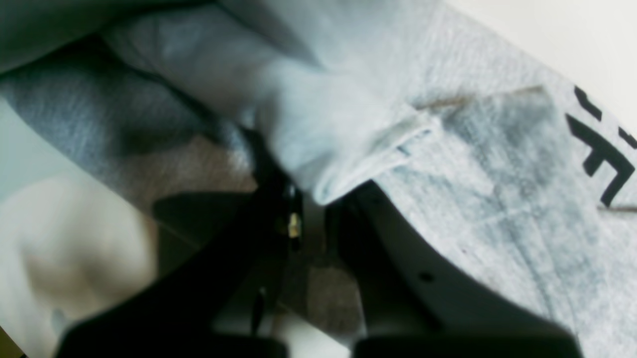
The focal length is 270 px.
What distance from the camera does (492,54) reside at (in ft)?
0.39

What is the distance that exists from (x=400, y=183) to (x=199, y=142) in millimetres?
81

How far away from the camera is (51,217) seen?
0.11 metres

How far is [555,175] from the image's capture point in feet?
0.37

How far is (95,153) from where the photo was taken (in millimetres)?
111

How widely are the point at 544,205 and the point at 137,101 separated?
0.554ft

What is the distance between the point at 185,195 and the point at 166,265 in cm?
3.5

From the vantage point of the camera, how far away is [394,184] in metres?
0.11

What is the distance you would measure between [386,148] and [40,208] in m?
0.15

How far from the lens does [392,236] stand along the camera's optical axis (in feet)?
0.23

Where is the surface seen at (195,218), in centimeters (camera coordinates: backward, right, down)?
(-10.7, -4.9, 1.5)

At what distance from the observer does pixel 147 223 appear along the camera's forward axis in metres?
0.12

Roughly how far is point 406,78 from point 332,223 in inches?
2.66

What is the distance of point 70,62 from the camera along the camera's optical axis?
4.11 inches

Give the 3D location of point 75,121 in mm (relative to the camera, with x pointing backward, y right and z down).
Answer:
(-106, -95, -23)

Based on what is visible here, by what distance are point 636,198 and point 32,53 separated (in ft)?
0.87

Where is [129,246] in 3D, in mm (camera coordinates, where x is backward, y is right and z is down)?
(-116, -81, 29)

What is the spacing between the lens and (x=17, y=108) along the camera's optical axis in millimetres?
110
